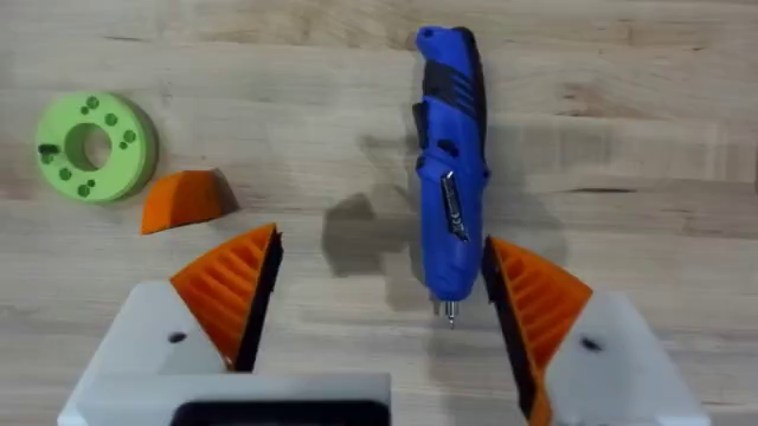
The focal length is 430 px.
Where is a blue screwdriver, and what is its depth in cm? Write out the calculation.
Position in the image: (450, 166)
Edges: (445, 27), (459, 300)
Size in pixels = √((459 - 445)² + (300 - 27)²) = 273 px
Actual size ≈ 20.2 cm
Distance = focal length × actual size / size in pixels = 430 × 20.2 / 273 = 31.8 cm
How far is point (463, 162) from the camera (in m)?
0.316
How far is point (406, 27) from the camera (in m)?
0.348
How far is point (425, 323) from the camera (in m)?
0.367
